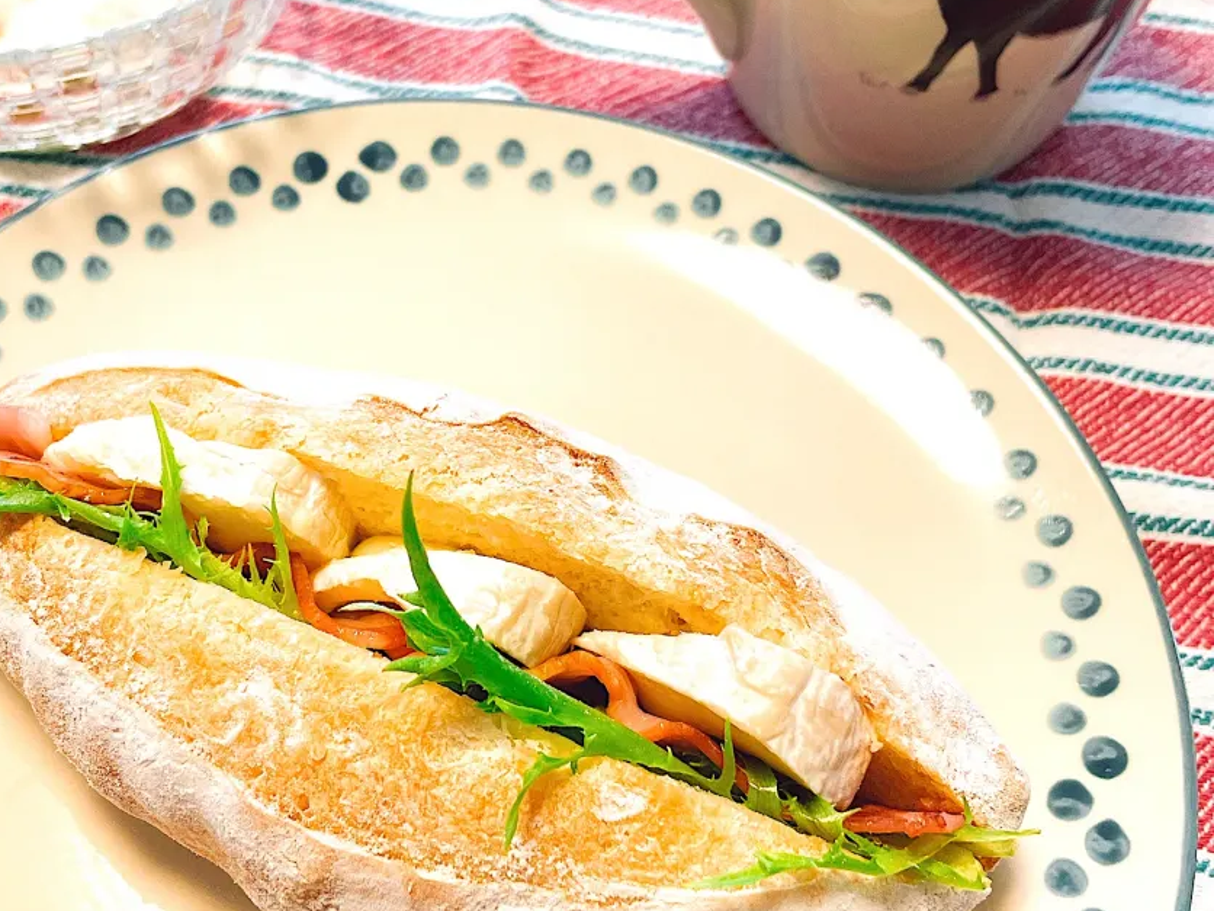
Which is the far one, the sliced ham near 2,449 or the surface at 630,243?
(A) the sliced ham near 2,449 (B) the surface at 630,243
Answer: (B)
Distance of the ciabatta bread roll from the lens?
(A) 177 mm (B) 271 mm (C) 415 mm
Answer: (B)
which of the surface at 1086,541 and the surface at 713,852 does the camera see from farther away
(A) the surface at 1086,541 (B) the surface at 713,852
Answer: (A)
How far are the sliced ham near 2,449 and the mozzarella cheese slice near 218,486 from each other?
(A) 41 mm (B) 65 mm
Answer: (A)
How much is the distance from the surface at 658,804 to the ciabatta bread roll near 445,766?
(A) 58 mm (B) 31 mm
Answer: (B)
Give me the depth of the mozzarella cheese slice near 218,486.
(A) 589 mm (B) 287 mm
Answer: (B)
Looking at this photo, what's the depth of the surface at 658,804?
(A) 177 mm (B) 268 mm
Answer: (B)
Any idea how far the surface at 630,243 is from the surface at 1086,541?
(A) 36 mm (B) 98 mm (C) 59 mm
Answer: (B)
